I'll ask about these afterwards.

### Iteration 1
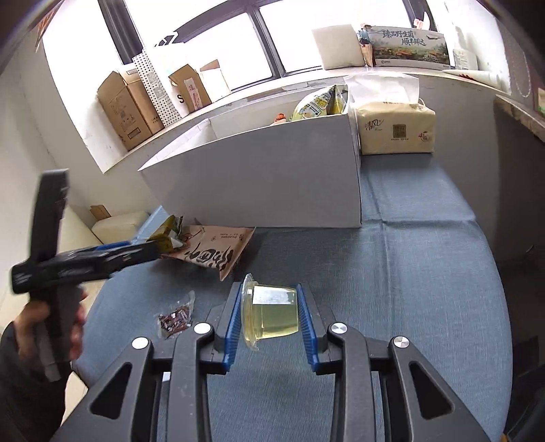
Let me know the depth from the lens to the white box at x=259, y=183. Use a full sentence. The white box at x=259, y=183 has a depth from the camera of 8.1 inches.
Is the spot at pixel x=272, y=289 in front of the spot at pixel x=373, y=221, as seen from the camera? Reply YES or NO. YES
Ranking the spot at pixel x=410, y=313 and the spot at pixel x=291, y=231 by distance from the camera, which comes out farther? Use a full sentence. Looking at the spot at pixel x=410, y=313 and the spot at pixel x=291, y=231, the one further back is the spot at pixel x=291, y=231.
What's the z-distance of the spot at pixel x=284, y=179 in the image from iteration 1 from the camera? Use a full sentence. Seen from the camera, the spot at pixel x=284, y=179 in the image from iteration 1 lies at a depth of 7.5 inches.

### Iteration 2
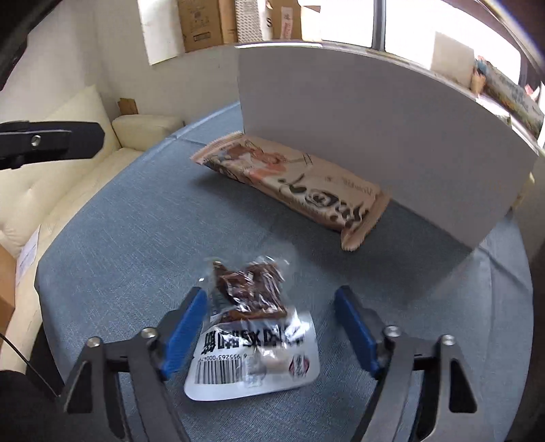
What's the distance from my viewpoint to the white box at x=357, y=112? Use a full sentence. Relative to the camera, the white box at x=357, y=112 sits at a depth of 5.2 inches.
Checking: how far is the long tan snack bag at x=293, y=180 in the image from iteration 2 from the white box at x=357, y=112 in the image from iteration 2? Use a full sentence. A straight line from the long tan snack bag at x=293, y=180 in the image from iteration 2 to the white box at x=357, y=112 in the image from iteration 2 would be 3.1 inches long.

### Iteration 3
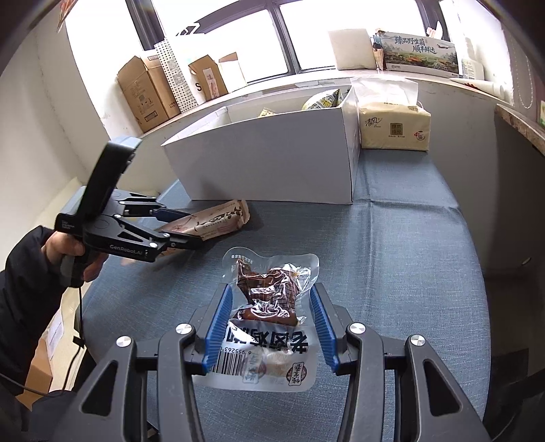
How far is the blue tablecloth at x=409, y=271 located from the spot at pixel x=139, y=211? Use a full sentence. The straight-line distance between the blue tablecloth at x=409, y=271 and the spot at pixel x=139, y=211 is 12.6 inches.
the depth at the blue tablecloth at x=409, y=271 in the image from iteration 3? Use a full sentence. The estimated depth of the blue tablecloth at x=409, y=271 in the image from iteration 3 from the camera is 6.2 inches.

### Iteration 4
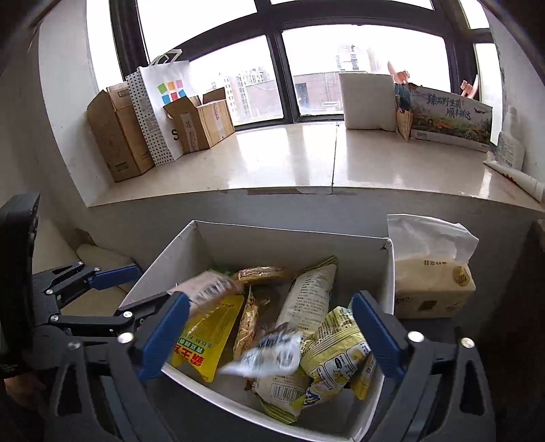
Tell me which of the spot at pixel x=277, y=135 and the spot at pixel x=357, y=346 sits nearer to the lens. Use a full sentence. Depth-wise, of the spot at pixel x=277, y=135 and the spot at pixel x=357, y=346, the nearer is the spot at pixel x=357, y=346.
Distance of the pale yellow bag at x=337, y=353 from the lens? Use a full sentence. Relative to the camera, the pale yellow bag at x=337, y=353 sits at a depth of 5.0 inches.
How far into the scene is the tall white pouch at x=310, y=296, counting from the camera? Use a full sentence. The camera depth at the tall white pouch at x=310, y=296 is 8.7 inches.
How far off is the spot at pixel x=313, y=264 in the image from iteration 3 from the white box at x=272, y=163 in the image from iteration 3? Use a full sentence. Taking depth into account, the white box at x=272, y=163 in the image from iteration 3 and the spot at pixel x=313, y=264 in the image from iteration 3 are 5.9 inches apart.

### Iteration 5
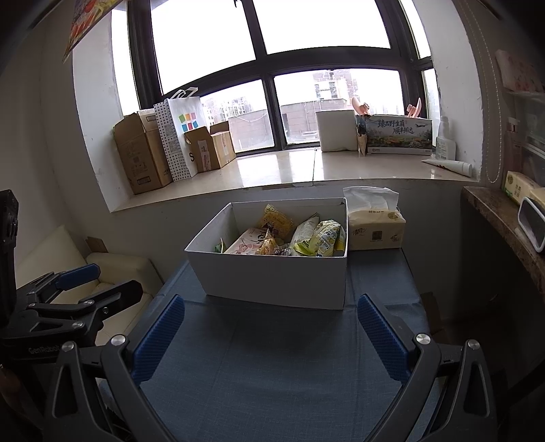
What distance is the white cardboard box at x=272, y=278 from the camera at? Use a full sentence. The distance from the camera to the white cardboard box at x=272, y=278 is 13.1 inches.
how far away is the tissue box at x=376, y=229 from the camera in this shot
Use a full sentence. Looking through the camera, the tissue box at x=376, y=229 is about 16.2 inches away.
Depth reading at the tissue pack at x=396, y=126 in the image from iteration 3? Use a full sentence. The camera depth at the tissue pack at x=396, y=126 in the image from iteration 3 is 10.7 inches.
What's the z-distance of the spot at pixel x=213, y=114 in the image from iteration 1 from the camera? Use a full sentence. Relative to the camera, the spot at pixel x=213, y=114 in the image from iteration 1 sits at a depth of 17.4 inches.
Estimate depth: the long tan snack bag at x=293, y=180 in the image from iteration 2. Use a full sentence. The long tan snack bag at x=293, y=180 in the image from iteration 2 lies at roughly 6.0 inches from the camera.
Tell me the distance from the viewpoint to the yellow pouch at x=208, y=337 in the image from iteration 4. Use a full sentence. From the lens, the yellow pouch at x=208, y=337 in the image from iteration 4 is about 9.2 inches away.
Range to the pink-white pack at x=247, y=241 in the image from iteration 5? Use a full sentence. The pink-white pack at x=247, y=241 in the image from iteration 5 sits 18.2 inches from the camera.
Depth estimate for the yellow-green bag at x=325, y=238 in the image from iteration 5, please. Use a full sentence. The yellow-green bag at x=325, y=238 in the image from iteration 5 has a depth from the camera of 12.8 inches.
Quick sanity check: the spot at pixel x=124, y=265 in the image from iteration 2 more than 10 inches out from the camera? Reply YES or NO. NO
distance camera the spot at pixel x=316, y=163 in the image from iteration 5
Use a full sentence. From where the picture was taken, the spot at pixel x=316, y=163 in the image from iteration 5 is about 27.0 inches away.
